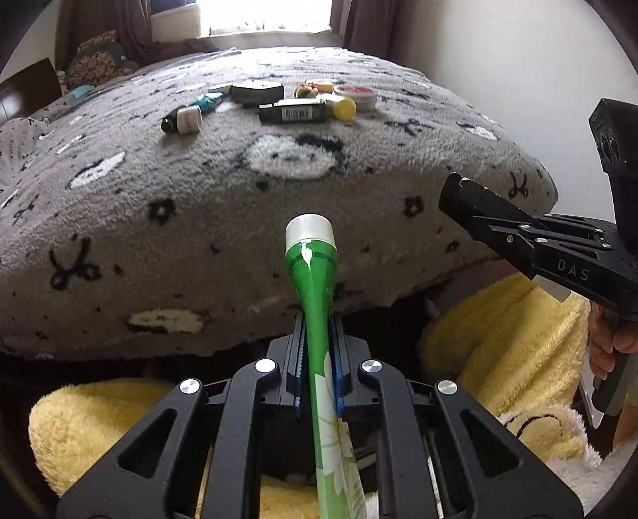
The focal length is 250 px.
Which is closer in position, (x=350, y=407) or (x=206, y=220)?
(x=350, y=407)

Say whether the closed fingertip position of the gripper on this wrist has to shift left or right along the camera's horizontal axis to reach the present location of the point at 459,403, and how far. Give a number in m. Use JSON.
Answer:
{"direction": "right", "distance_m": 0.041}

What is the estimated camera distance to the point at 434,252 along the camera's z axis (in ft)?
1.014

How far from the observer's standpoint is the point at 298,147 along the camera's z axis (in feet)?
0.729

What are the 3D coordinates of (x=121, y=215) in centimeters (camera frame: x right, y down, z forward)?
(-18.2, -3.8, 16.9)

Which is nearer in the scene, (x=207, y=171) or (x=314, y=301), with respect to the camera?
(x=314, y=301)

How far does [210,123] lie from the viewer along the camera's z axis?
0.852 ft

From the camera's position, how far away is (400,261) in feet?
0.964

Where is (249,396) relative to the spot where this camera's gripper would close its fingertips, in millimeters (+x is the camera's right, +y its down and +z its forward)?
(-20, 6, -68)

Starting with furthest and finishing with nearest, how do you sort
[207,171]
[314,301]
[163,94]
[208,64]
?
[208,64], [163,94], [207,171], [314,301]

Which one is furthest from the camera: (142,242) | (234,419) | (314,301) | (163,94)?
(163,94)

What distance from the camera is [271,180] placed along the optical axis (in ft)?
0.671

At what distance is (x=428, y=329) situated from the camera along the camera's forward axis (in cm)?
47.1

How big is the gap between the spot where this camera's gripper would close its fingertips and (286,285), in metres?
0.127

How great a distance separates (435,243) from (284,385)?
282mm

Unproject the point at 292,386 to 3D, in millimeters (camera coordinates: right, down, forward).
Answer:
(-9, 42, 72)

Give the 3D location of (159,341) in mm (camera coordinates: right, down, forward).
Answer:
(-201, 107, 248)

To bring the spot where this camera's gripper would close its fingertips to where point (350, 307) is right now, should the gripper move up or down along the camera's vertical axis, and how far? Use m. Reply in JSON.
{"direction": "down", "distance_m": 0.037}

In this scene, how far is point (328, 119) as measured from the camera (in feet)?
0.885

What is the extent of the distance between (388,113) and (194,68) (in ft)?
2.410

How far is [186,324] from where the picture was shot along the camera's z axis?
9.45 inches

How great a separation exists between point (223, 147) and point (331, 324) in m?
0.210

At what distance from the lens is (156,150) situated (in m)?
0.218

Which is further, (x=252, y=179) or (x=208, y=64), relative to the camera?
(x=208, y=64)

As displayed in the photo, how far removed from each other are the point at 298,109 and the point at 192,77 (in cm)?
52.9

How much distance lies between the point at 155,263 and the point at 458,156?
364 mm

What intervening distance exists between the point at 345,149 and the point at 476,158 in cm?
19.9
